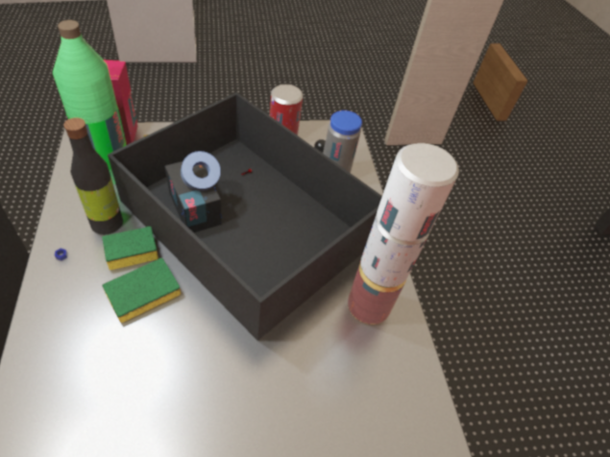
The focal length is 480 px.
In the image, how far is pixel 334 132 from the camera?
90.4 centimetres

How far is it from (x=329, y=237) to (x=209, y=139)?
0.331 metres

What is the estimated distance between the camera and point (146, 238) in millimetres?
823

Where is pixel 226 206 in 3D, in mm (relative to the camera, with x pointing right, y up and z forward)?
(-155, 43, 927)

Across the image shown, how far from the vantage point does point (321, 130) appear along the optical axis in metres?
1.115

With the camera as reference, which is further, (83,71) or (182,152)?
(182,152)

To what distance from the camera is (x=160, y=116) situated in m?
2.413

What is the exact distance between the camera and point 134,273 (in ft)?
2.569

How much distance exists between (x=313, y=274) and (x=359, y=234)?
0.113m

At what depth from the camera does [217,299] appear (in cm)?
79.3

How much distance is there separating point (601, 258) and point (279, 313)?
1896 mm

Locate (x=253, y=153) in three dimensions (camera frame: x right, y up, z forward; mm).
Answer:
(-113, 165, 1035)

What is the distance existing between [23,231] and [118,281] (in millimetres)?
1379

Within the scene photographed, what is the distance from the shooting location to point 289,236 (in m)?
0.897

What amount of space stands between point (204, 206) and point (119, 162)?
16.4 centimetres

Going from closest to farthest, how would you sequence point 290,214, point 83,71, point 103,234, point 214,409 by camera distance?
point 214,409 < point 83,71 < point 103,234 < point 290,214

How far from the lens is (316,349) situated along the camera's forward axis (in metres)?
0.760

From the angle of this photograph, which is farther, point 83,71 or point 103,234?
point 103,234

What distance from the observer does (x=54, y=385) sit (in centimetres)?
67.4

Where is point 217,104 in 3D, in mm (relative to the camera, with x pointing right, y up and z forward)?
(-175, 249, 944)

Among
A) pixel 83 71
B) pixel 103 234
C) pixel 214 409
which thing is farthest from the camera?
pixel 103 234

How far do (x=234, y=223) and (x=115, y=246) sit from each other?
0.221 m

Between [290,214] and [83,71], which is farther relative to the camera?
[290,214]
